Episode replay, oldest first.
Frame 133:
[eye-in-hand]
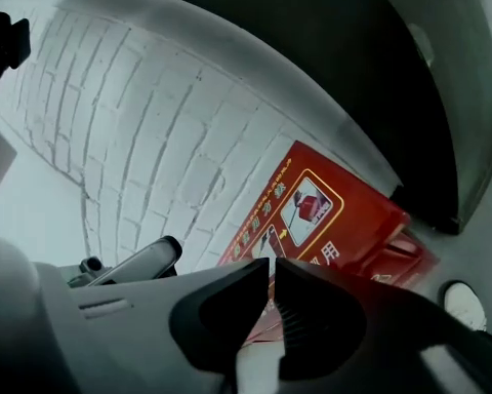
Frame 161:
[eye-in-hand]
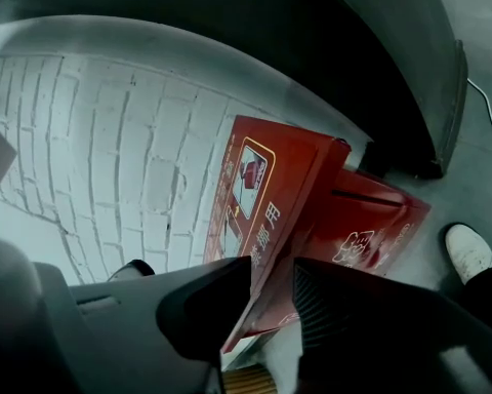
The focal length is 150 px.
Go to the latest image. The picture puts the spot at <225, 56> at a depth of 0.213 meters.
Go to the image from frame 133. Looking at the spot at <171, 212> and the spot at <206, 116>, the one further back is the spot at <171, 212>.
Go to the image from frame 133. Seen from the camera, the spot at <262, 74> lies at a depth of 0.222 meters.
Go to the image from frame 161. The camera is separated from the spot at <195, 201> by 0.355 meters.
